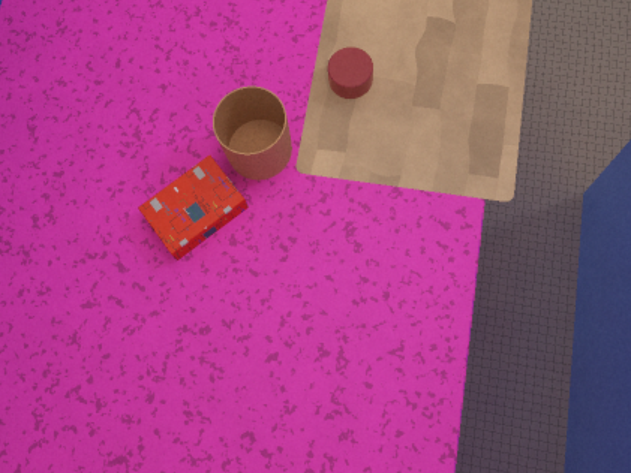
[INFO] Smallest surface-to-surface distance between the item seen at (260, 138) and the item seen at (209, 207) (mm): 14
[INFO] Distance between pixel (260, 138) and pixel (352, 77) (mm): 143
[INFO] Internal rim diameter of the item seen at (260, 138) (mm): 85
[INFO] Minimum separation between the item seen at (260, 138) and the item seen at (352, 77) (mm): 81
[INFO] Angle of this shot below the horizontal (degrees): 75
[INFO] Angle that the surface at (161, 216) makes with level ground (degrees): 0
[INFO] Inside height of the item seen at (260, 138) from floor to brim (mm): 92
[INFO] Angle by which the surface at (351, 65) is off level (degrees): 0
